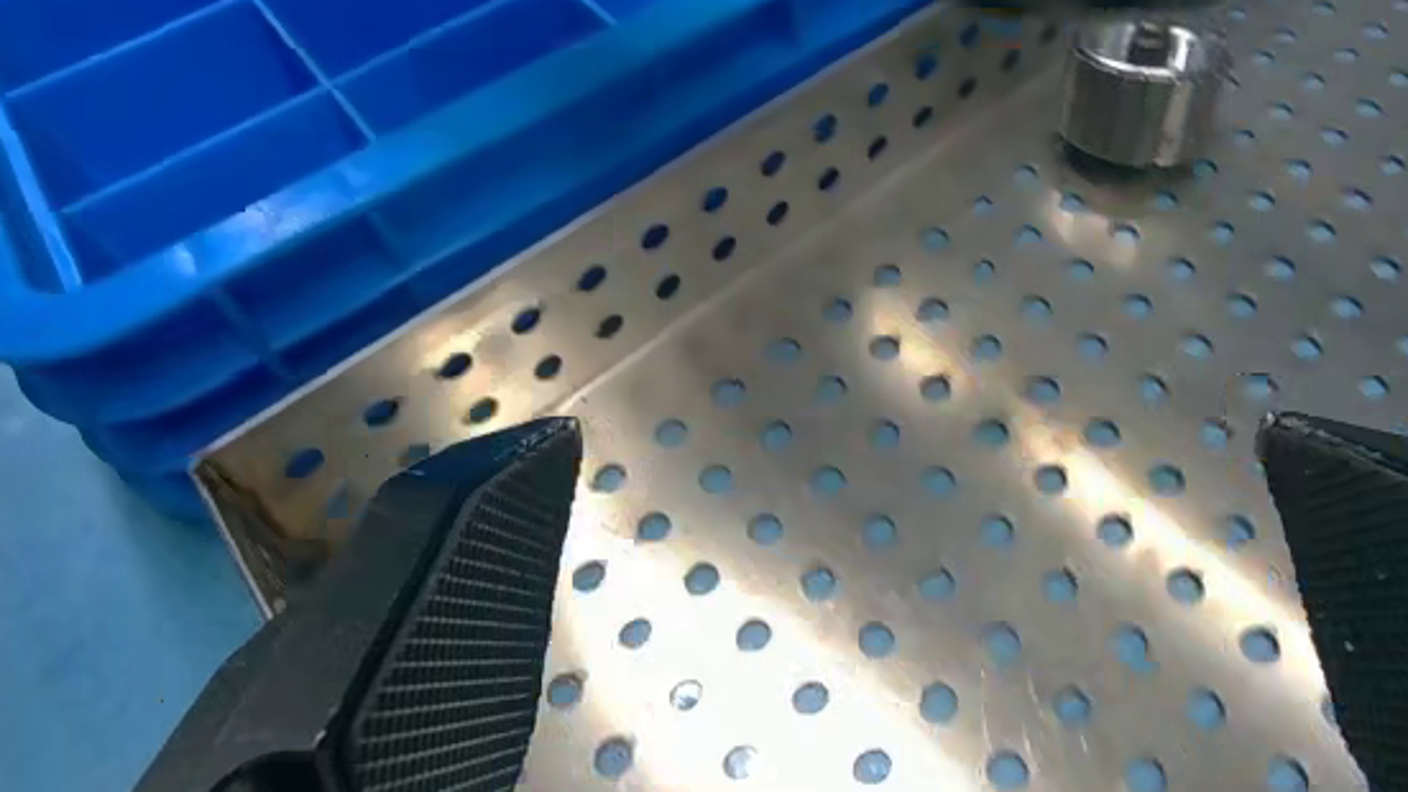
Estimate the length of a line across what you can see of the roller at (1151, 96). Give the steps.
Actual size ≈ 3.5 cm
Opposite edges: (1067, 80), (1215, 109)
Size in pixels = √((1215 − 1067)² + (109 − 80)²) = 151 px
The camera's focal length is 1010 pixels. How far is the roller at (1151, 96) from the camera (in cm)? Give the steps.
Depth = focal length × actual size ÷ size in pixels = 1010 × 3.5 ÷ 151 = 23.4 cm
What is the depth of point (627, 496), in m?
0.202
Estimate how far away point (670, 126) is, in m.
0.210
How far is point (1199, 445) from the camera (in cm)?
19.9
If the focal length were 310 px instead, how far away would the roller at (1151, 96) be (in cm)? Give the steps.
Depth = focal length × actual size ÷ size in pixels = 310 × 3.5 ÷ 151 = 7.2 cm
